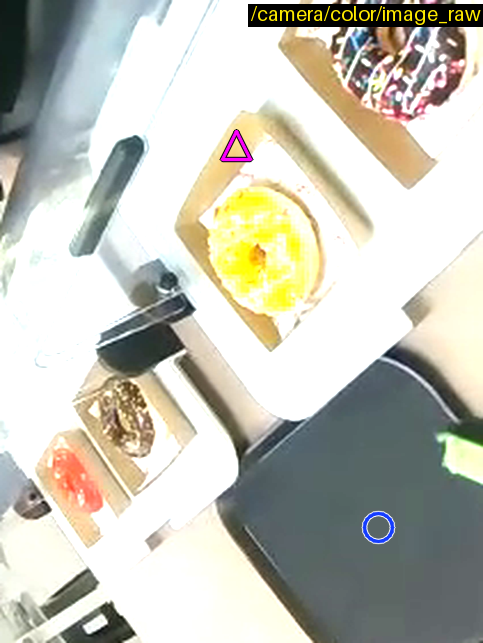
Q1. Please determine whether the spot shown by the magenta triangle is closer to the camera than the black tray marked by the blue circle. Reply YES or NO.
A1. YES

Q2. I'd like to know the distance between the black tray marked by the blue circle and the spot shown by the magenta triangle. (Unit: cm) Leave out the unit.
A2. 35.7

